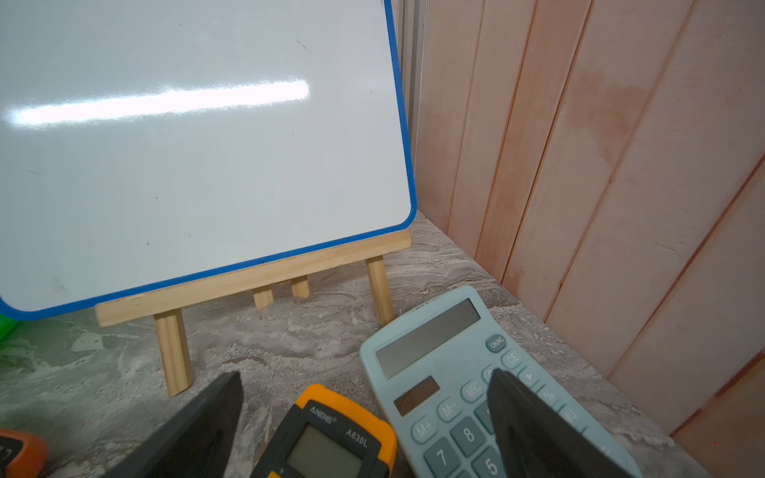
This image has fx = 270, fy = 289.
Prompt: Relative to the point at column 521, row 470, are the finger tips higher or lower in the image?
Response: higher

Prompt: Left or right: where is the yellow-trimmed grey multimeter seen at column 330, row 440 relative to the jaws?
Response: left

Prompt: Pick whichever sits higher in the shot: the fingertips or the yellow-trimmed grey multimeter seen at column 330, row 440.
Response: the fingertips

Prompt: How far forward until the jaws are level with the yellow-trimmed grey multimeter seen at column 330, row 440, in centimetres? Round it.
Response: approximately 3 centimetres

